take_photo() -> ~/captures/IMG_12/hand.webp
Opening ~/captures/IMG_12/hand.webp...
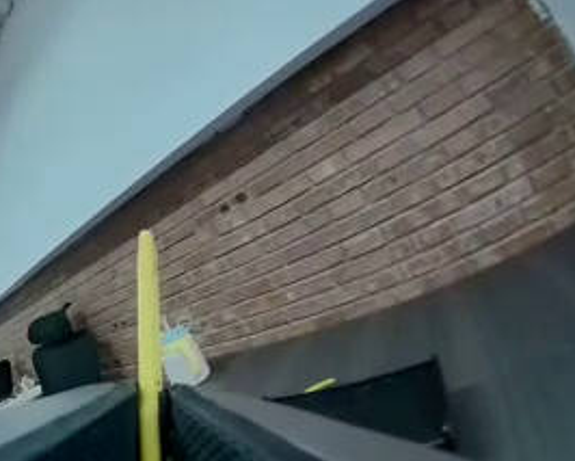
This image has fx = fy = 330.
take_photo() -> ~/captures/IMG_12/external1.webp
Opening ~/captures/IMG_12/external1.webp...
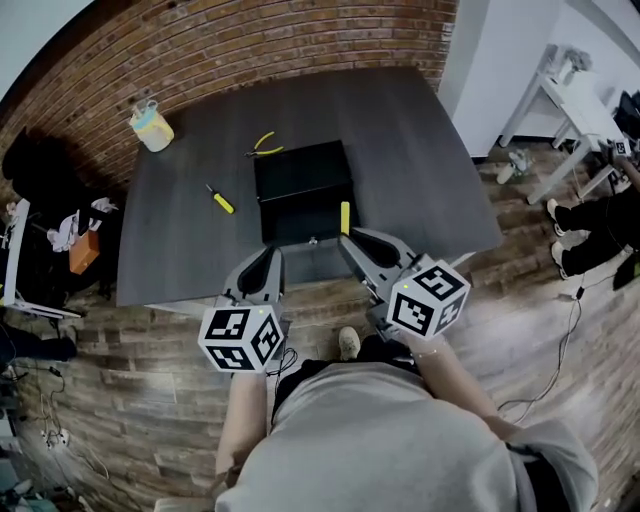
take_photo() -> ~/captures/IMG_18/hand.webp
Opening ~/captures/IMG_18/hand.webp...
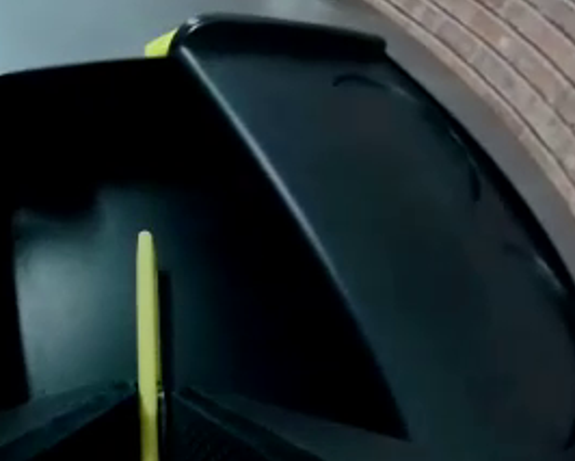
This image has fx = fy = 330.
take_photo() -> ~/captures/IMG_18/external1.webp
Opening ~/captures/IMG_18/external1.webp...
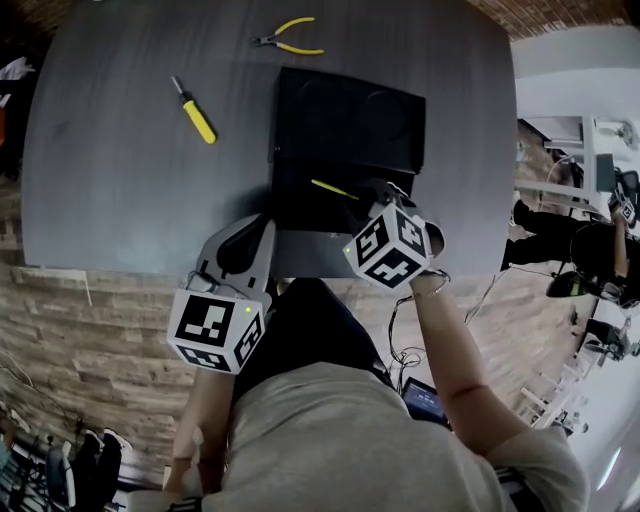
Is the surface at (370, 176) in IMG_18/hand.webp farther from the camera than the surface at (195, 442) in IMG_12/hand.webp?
Yes
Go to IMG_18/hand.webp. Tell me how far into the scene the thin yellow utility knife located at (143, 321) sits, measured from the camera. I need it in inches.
4.2 in
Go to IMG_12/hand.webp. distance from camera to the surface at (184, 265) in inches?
45.9 in
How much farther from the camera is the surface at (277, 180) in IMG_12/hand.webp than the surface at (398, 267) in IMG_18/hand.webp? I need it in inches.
36.2 in
